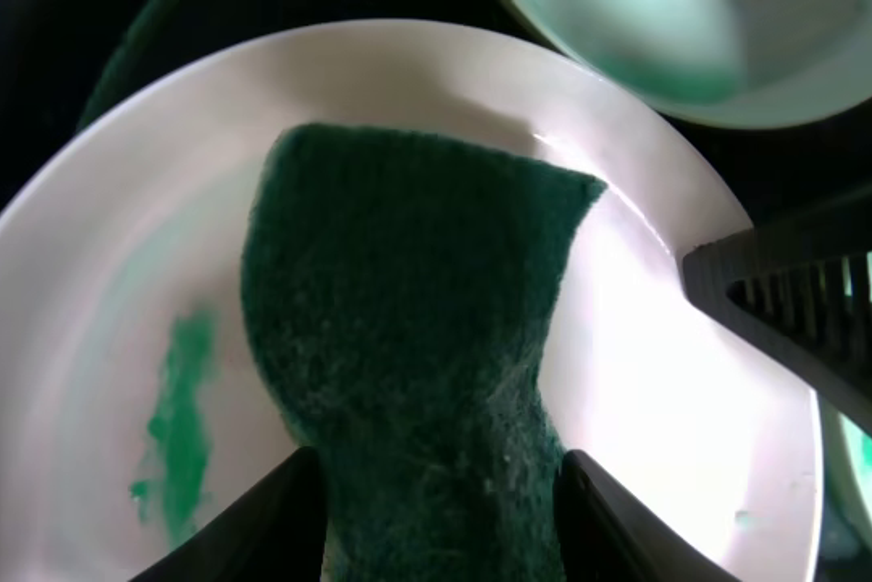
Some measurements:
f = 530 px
Query: If the white plate at (109, 249) were pushed to the right in the image, would it end up nearer the photo's centre?
Result: Yes
Query: Is it false that the white plate at (109, 249) sits left of the photo's centre?
Result: No
